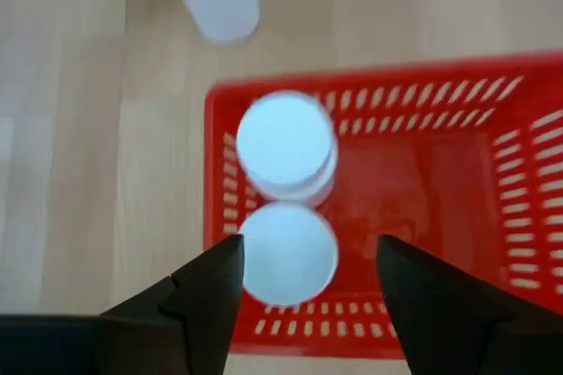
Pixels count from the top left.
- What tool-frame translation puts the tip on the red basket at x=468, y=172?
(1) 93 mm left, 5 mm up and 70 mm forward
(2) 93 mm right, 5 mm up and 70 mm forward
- 2
